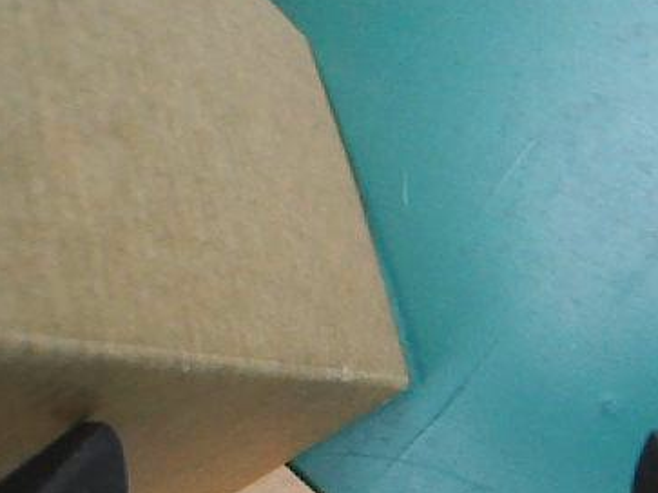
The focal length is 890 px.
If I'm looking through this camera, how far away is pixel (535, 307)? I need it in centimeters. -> 22.5 cm
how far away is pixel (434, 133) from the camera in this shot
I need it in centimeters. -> 23.8 cm
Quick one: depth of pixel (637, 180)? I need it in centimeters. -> 21.8 cm
